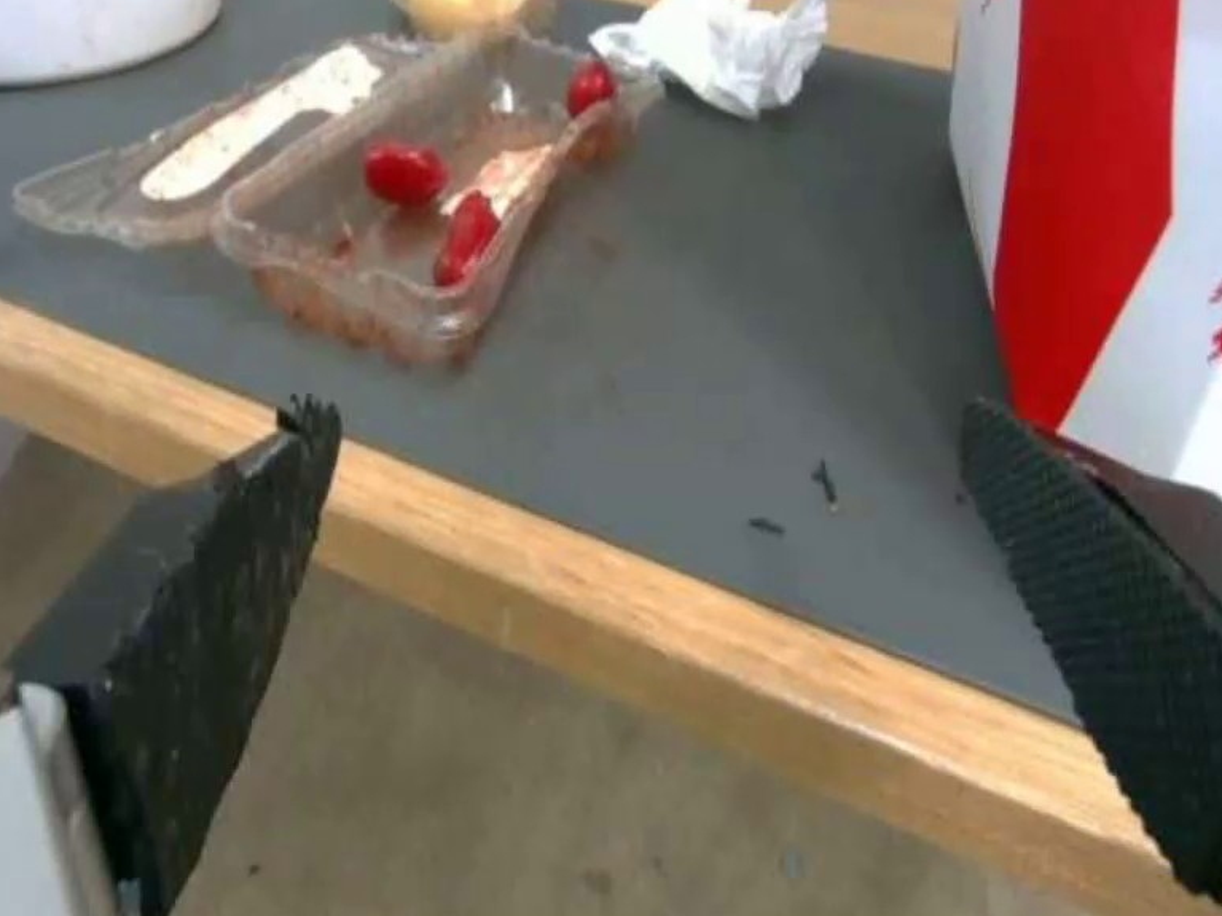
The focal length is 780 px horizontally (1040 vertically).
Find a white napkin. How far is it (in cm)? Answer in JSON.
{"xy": [736, 54], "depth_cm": 43.5}
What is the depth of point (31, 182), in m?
0.310
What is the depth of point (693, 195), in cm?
36.9
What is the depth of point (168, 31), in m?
0.423
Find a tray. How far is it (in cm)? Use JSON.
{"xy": [497, 118], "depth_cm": 40.1}
